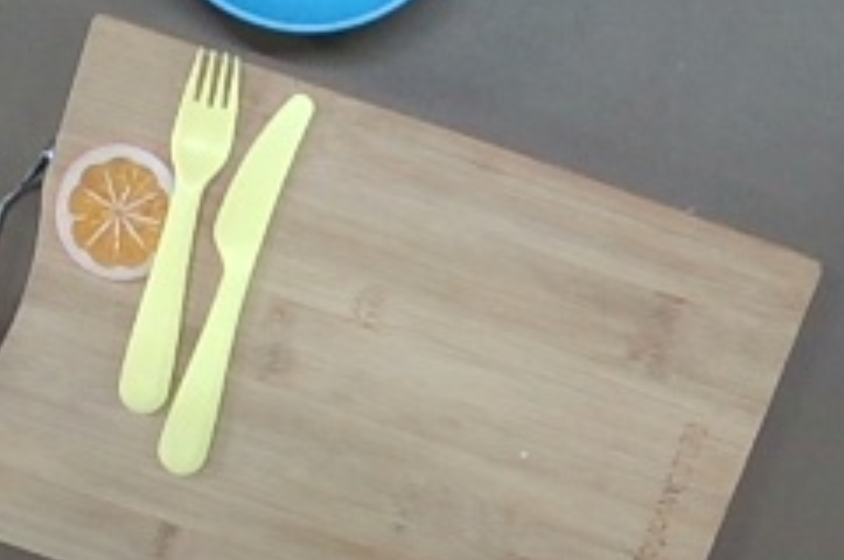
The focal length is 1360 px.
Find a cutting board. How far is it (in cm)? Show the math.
Pixel: (390, 376)
Opposite edges: (29, 267), (726, 513)
Apparent size = sqrt((726 - 29)^2 + (513 - 267)^2) = 739 px
Real size: about 32.5 cm
Depth = focal length * real size / apparent size = 1360 * 32.5 / 739 = 59.8 cm
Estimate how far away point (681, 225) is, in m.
0.580
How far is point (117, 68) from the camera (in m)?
0.578
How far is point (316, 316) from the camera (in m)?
0.593
